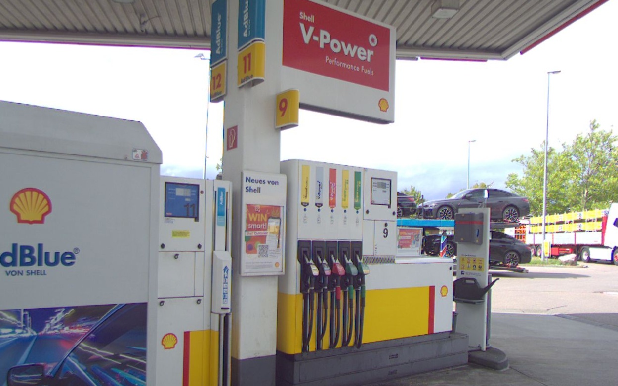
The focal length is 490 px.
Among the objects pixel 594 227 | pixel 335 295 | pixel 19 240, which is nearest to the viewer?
pixel 19 240

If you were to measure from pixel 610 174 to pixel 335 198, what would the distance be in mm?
63127

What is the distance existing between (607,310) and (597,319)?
1481 mm

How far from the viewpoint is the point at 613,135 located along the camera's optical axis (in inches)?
2362

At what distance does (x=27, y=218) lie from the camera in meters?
2.97

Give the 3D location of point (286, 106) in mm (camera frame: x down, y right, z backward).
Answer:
(-710, -206, -4232)

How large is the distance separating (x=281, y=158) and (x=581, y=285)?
16623 millimetres

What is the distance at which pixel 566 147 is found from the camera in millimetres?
61198

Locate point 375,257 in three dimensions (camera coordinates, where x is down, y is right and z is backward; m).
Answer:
(0.65, 0.68, -5.14)

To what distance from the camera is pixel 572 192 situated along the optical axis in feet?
203

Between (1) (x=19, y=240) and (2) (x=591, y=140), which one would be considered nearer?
(1) (x=19, y=240)

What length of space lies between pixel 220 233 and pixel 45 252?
4.56 feet

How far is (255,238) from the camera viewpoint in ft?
13.8

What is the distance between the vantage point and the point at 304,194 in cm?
453

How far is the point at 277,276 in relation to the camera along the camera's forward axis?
4515mm

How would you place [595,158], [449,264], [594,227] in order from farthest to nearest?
1. [595,158]
2. [594,227]
3. [449,264]

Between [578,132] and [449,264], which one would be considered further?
[578,132]

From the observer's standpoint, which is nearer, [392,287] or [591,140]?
[392,287]

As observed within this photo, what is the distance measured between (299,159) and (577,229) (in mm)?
38922

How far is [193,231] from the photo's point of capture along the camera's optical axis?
12.6ft

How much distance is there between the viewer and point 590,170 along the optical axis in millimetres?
61893

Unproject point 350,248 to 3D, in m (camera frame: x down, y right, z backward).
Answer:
(0.54, 0.40, -4.86)

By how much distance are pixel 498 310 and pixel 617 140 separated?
61176mm
